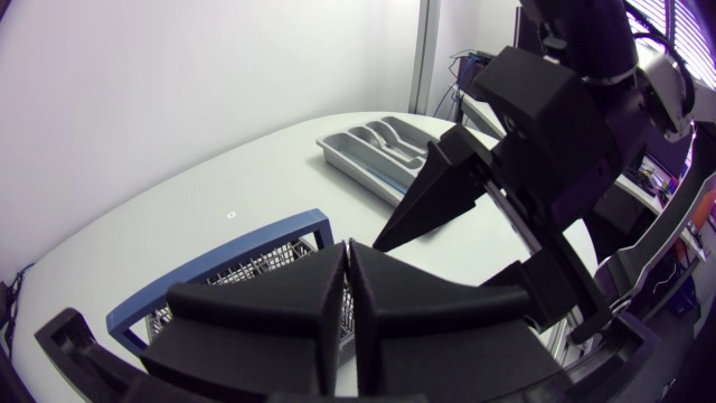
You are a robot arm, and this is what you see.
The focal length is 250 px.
(1) Judging from the image, how far is the point at (387, 203) from the grey drawer tray at (375, 151)? Round it.
Solution: They're about 14 centimeters apart.
(2) I want to know how far the point at (214, 176) is from the camera. Round it.
Solution: About 59 centimeters from the camera.
(3) From this vantage point, how far off is the grey drawer tray at (375, 151)? Round it.
Solution: Close to 59 centimeters.
(4) Distance between the point at (214, 176) and the point at (426, 95) please
Round it.
Solution: About 79 centimeters, straight-line.
(5) In terms of depth, which comes first from the camera: the point at (435, 272) or the point at (157, 97)?
Solution: The point at (435, 272), I think.
